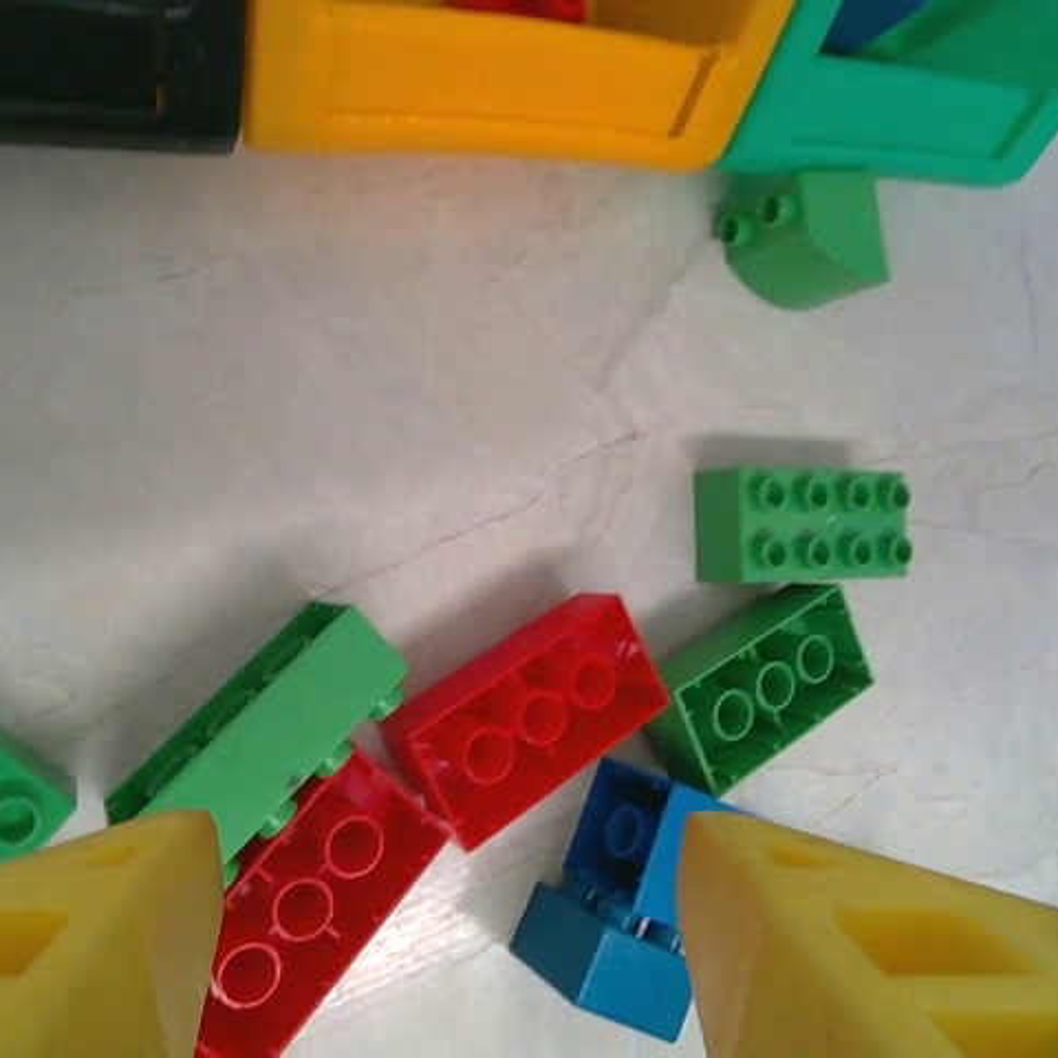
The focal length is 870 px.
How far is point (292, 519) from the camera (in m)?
0.204
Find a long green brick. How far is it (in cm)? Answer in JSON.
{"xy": [276, 728], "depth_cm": 16.9}
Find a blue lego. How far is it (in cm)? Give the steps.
Position in the image: (611, 959)
Endpoints: (582, 1009), (630, 915)
Apparent size = √((630 − 582)² + (1009 − 915)²) = 106 px
Physical size ≈ 2.3 cm
Depth = focal length × physical size / apparent size = 870 × 2.3 / 106 = 18.9 cm
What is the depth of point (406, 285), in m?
0.217
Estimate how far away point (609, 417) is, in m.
0.239
